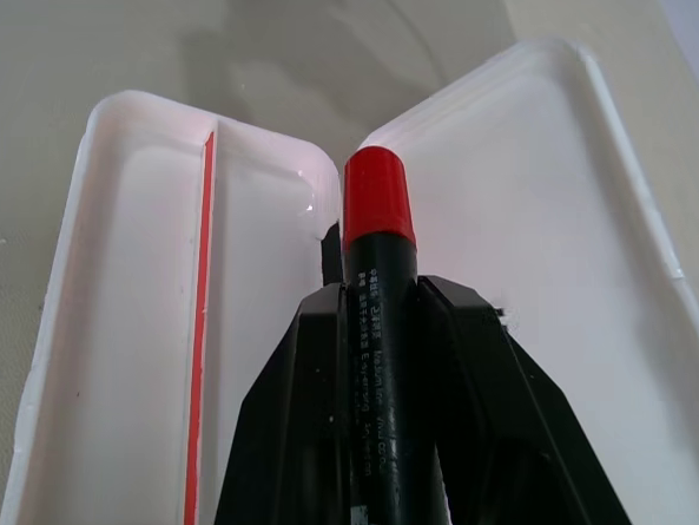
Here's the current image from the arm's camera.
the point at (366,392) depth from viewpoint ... 78 mm
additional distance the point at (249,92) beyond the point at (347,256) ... 138 mm
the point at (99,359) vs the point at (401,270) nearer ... The point at (401,270)
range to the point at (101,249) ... 169 mm
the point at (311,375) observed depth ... 66 mm
